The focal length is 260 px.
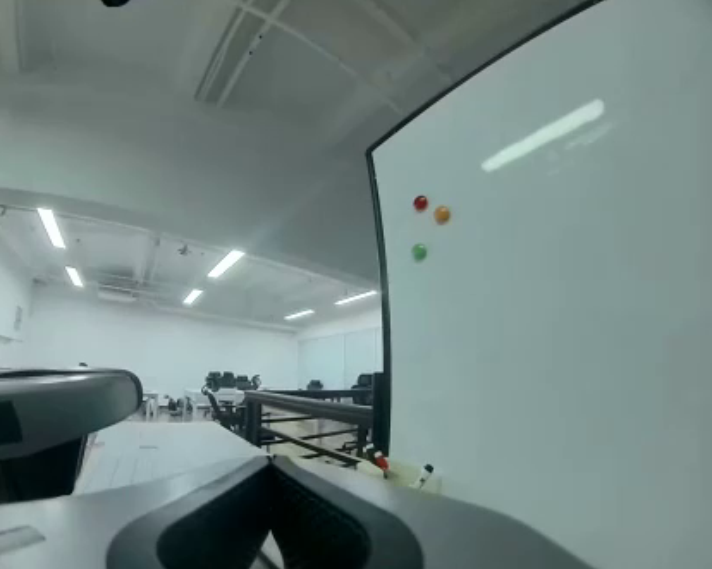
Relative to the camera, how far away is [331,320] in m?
5.711

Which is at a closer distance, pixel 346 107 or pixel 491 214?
pixel 491 214

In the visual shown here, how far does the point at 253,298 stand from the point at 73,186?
443.1cm

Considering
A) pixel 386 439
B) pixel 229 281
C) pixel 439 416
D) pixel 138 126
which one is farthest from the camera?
pixel 229 281

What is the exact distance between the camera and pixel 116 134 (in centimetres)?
131.7

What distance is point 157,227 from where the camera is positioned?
154.3 cm

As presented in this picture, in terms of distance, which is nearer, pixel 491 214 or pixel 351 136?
pixel 491 214

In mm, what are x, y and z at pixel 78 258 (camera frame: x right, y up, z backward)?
(-5283, 797, -3321)

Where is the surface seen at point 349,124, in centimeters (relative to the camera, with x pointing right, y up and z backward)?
(0.5, 164.3, -259.0)

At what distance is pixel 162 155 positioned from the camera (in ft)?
5.163

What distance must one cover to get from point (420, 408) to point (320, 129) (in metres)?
2.865

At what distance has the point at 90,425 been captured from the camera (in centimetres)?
6.5

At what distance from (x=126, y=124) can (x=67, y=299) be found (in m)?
5.187

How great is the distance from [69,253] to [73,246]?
0.295 metres

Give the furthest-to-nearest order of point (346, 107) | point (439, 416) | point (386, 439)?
point (346, 107) → point (386, 439) → point (439, 416)

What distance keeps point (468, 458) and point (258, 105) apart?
9.577 feet

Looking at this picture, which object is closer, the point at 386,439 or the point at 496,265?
the point at 496,265

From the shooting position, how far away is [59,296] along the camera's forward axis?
3371mm

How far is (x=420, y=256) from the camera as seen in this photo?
522 millimetres

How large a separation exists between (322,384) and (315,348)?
0.821m

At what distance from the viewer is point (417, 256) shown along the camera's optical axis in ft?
1.734

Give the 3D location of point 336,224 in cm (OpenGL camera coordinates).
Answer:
(-19.0, 62.1, -271.7)

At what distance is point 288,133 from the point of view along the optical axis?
2505mm
